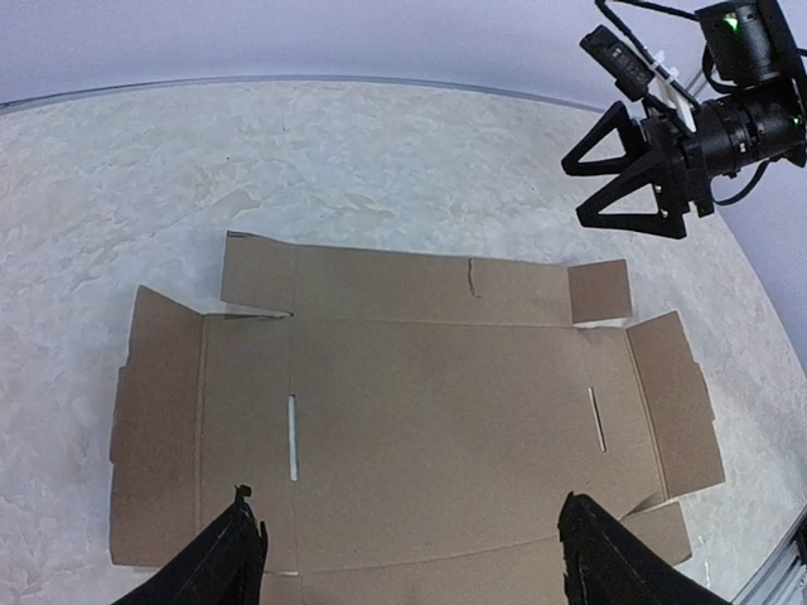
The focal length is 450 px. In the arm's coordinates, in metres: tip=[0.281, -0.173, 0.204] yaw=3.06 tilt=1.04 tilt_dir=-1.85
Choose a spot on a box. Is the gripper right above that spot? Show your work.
Box: pixel (410, 409)
Going straight down, the gripper lands at: (312, 539)
Gap right in the picture ~ 0.066 m
Gap up in the picture ~ 0.096 m
Picture right, in the arm's axes = (cos(yaw), sin(yaw)) = (cos(3.06), sin(3.06)) = (-0.997, 0.082)
Picture up, in the arm's axes = (-sin(yaw), cos(yaw)) = (-0.082, -0.997)
Move = gap right * picture right + gap up * picture up = 0.066 * (-0.997, 0.082) + 0.096 * (-0.082, -0.997) = (-0.074, -0.090) m
Target = tip + move = (0.281, -0.173) + (-0.074, -0.090) = (0.207, -0.263) m
Length of the move = sqrt((-0.074)**2 + (-0.090)**2) = 0.117 m
Lined up (within 0.02 m)? 0.117 >= 0.02, so no
